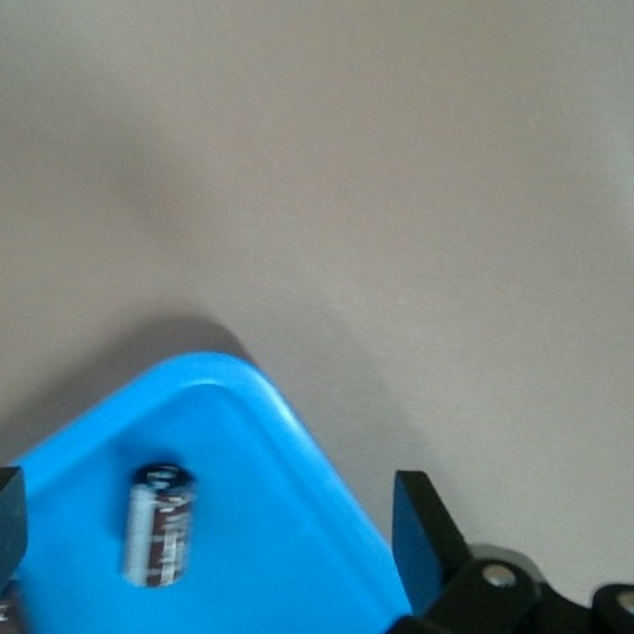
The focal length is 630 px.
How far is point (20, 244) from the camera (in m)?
0.27
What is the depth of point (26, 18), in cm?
25.6
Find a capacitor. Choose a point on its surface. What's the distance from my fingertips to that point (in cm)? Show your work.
Where the fingertips would meet: pixel (209, 504), depth ≈ 16.4 cm
Capacitor: pixel (163, 486), depth ≈ 28.6 cm
Ahead = object depth - fingertip depth = 28.6 - 16.4 = 12.2 cm
Right of the fingertips ≈ -2.9 cm
Down from the fingertips ≈ 3.8 cm
Distance = √(ahead² + right² + down²) = √(12.2² + (-2.9)² + 3.8²) = 13.1 cm
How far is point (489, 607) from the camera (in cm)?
9.6
